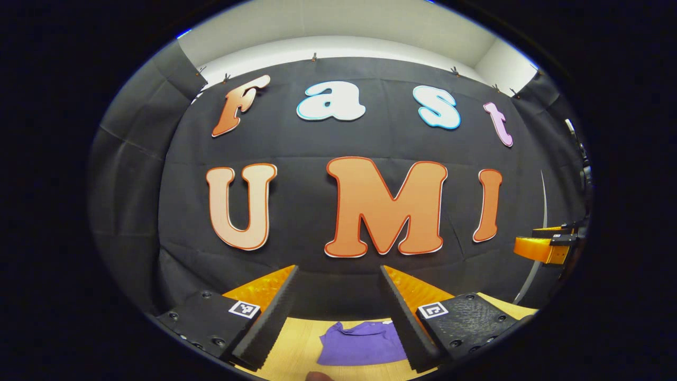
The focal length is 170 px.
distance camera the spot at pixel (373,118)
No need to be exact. ~427 millimetres
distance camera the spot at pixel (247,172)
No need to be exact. ~437 millimetres
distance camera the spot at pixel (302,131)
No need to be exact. ~437 millimetres
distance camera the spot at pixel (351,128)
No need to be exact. ~428 millimetres
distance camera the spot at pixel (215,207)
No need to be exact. ~440 millimetres
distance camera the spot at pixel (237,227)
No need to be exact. ~429 millimetres
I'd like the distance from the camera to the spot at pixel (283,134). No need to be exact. ~441 millimetres
